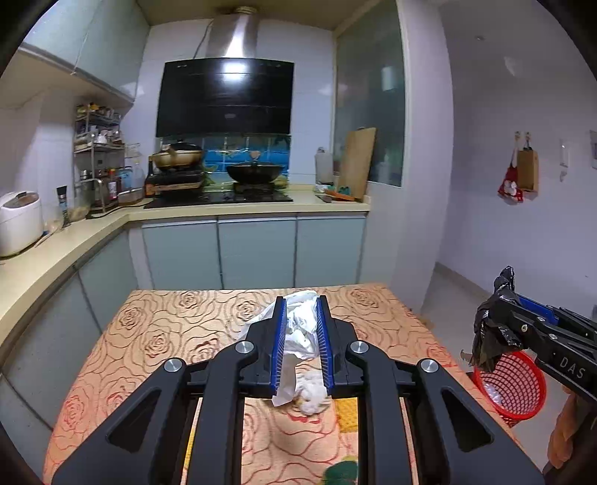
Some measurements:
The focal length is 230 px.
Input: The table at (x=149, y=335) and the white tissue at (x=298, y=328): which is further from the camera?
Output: As for the table at (x=149, y=335) and the white tissue at (x=298, y=328), the farther away is the table.
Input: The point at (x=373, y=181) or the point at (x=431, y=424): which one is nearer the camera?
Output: Comparing the point at (x=373, y=181) and the point at (x=431, y=424), the smaller distance from the camera belongs to the point at (x=431, y=424).
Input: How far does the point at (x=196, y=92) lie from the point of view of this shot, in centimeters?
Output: The camera sees the point at (x=196, y=92) at a depth of 104.7 cm.
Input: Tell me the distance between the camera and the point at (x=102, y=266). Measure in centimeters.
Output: Relative to the camera, the point at (x=102, y=266) sits at a depth of 59.4 cm.
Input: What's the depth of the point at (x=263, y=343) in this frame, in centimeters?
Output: The point at (x=263, y=343) has a depth from the camera of 8.2 cm.
